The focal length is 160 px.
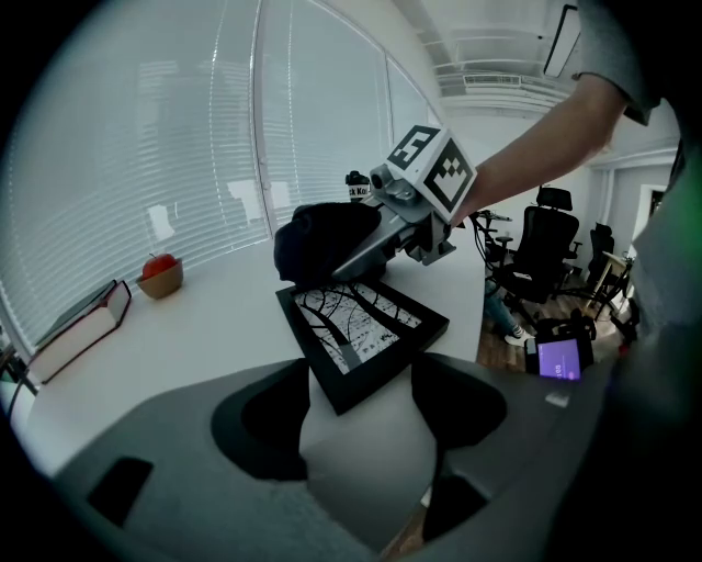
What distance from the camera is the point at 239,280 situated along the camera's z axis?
0.268m

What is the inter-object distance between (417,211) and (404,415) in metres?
0.164

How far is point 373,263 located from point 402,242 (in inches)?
1.51

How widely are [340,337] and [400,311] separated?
0.065 metres

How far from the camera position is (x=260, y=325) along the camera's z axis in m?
0.162

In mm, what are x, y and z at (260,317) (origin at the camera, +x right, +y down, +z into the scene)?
(-109, 48, 174)

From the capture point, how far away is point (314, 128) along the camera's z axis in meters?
0.606

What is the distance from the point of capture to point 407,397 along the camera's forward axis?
0.091m

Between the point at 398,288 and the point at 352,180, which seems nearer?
the point at 398,288

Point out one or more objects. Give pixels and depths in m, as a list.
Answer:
- cloth (321,239): 0.159 m

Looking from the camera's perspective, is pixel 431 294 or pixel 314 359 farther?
pixel 431 294

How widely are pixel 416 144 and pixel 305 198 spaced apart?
2.195 ft

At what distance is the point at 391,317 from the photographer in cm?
15.0

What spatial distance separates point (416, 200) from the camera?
0.480ft

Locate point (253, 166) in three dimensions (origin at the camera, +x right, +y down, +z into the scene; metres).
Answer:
(-0.366, -0.403, 0.481)

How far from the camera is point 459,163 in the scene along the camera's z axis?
11.8cm

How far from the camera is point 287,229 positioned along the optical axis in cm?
14.8

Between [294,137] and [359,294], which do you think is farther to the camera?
[294,137]
